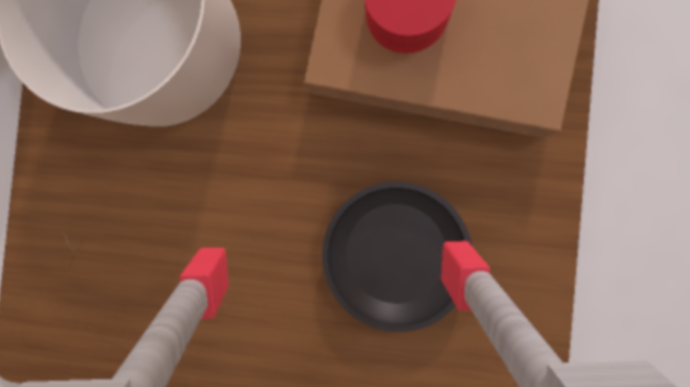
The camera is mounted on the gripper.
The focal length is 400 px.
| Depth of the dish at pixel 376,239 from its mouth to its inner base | 0.8 centimeters |
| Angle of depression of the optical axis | 84° |
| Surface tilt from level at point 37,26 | 88° |
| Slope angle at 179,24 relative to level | 0° |
